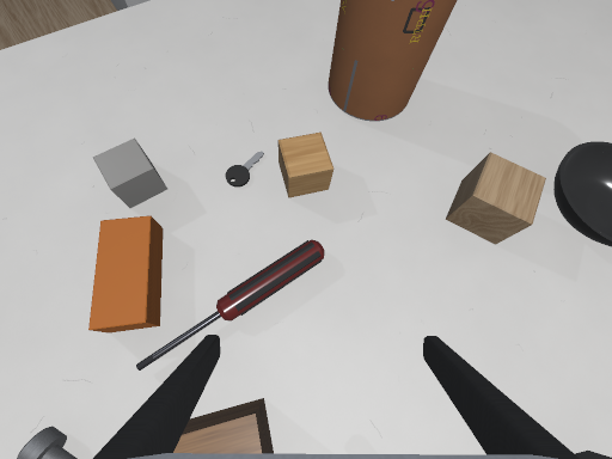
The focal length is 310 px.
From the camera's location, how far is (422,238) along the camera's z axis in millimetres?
233

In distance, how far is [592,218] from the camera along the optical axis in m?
0.244

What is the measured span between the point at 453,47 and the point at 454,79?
0.147ft

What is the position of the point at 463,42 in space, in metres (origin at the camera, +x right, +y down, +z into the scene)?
(0.160, -0.190, 0.319)

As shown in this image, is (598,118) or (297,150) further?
(598,118)

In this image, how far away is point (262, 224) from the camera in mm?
230

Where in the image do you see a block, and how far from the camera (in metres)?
(127,275), 0.187 metres

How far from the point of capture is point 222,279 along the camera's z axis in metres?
0.213

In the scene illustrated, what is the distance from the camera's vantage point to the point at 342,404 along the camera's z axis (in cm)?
18.8

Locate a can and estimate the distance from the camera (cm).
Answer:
[383,53], 20.9 cm

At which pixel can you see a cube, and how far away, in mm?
(305, 164), 214 mm

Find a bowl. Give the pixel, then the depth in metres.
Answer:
[587,190], 0.254 metres

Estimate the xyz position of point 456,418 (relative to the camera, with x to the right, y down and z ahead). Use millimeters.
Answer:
(91, 114, 189)

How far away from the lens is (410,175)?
254mm

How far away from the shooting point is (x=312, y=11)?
1.060ft

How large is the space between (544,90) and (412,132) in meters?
0.147

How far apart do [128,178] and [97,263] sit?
5.7 cm

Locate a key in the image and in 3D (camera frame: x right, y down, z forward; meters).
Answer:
(242, 171), at (-0.050, -0.045, 0.242)

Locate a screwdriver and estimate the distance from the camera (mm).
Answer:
(252, 291), 195 mm

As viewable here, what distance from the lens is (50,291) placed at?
0.203 meters

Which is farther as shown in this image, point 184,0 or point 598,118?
point 184,0

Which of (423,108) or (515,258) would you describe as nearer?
(515,258)

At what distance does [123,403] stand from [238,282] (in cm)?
9.4
